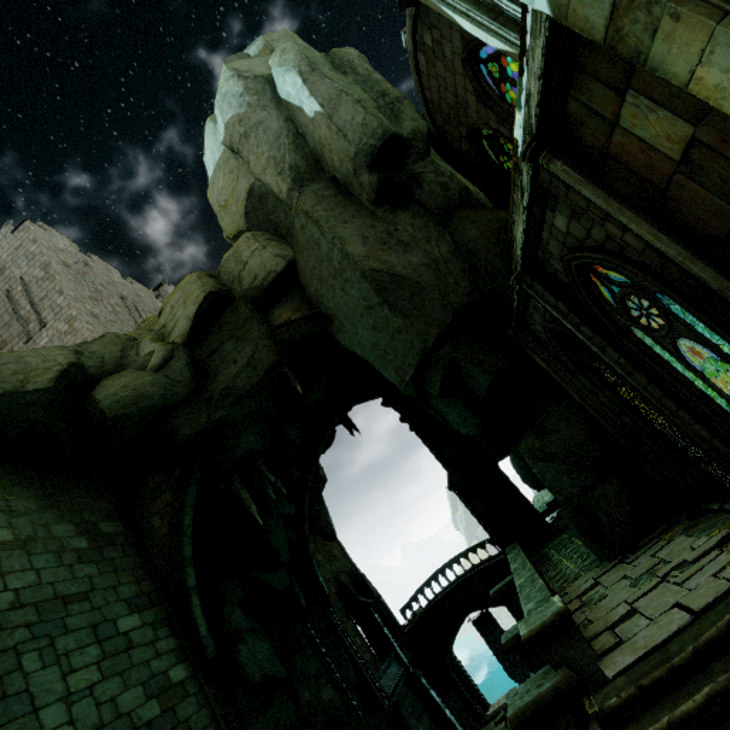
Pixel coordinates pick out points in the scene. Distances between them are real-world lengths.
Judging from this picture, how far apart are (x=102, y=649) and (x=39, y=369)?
25.5 ft

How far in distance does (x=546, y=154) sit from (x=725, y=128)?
6.80 feet

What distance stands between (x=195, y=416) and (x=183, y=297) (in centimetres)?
427

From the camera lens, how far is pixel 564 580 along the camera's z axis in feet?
42.9

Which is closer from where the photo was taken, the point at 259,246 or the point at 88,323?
the point at 259,246

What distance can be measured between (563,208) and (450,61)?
382 inches

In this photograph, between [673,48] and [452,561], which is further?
[452,561]

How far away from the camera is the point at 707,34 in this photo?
2.93m

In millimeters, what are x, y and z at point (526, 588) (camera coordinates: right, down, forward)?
(4052, 5674, 11554)

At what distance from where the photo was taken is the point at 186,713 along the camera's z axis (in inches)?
453

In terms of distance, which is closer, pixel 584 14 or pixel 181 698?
pixel 584 14

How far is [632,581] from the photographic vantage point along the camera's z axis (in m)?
9.31

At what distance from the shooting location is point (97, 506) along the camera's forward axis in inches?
553

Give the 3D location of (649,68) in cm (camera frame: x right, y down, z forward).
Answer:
(199, -208, 339)

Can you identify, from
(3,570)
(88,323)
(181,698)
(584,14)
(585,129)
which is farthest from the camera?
(88,323)

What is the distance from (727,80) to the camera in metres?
3.02

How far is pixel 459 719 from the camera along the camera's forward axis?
2854cm

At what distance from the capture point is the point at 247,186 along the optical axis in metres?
17.0

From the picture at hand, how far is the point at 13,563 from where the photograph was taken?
34.1 feet

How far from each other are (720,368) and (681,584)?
3.60m

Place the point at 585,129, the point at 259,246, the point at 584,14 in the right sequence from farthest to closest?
the point at 259,246, the point at 585,129, the point at 584,14

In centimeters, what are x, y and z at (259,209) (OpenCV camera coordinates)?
(-405, -587, 1721)

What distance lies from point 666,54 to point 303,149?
1341 centimetres
